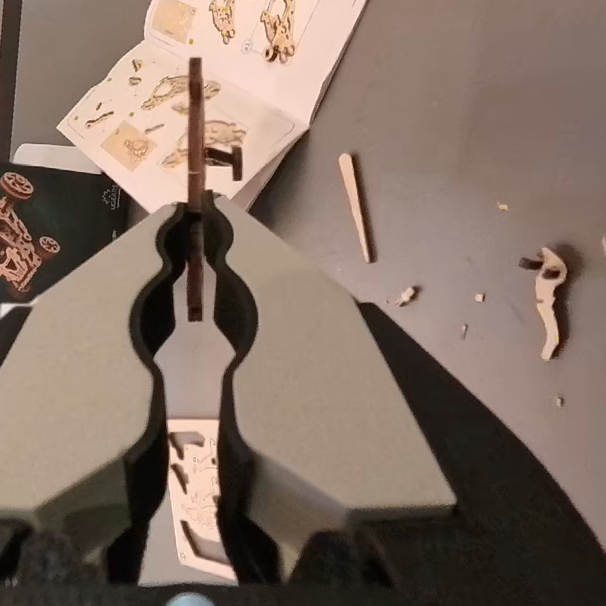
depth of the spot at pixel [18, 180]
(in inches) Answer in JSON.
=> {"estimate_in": 12.0}
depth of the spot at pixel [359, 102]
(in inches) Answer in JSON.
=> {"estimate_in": 10.1}
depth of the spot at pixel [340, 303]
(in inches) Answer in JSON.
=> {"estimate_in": 3.9}
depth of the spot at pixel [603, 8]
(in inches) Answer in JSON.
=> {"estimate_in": 7.9}
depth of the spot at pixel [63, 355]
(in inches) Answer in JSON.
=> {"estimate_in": 3.1}
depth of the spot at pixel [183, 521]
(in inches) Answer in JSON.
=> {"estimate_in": 13.7}
